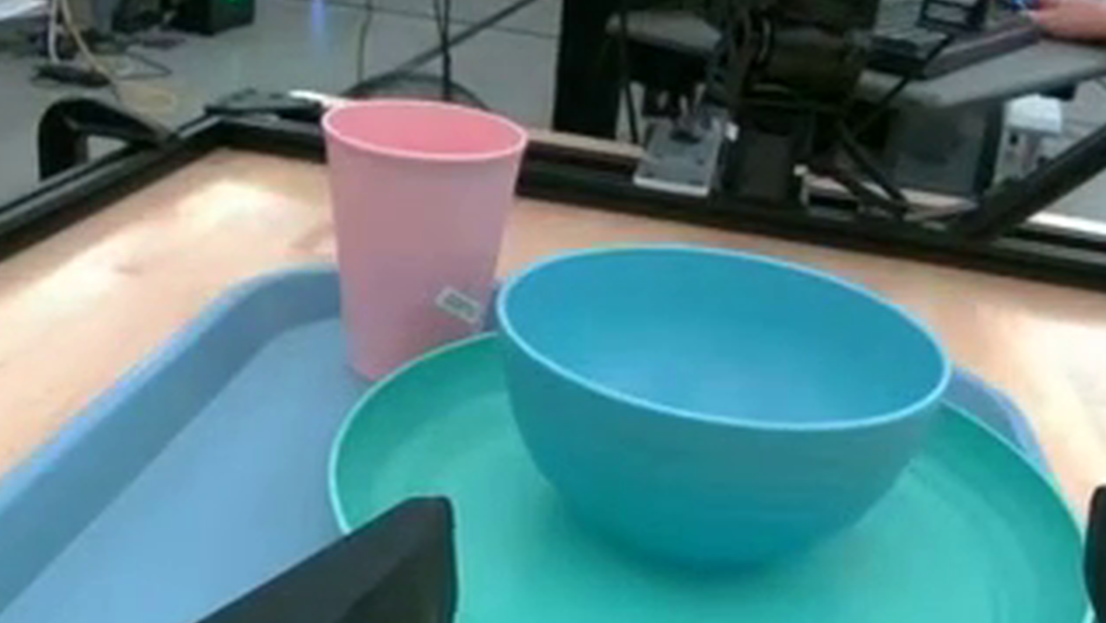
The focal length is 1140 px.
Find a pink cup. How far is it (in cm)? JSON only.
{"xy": [411, 190], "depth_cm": 45.0}
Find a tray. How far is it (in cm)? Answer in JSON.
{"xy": [162, 509], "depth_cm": 40.3}
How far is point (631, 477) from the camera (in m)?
0.360
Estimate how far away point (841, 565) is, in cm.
41.7
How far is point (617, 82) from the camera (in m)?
1.201
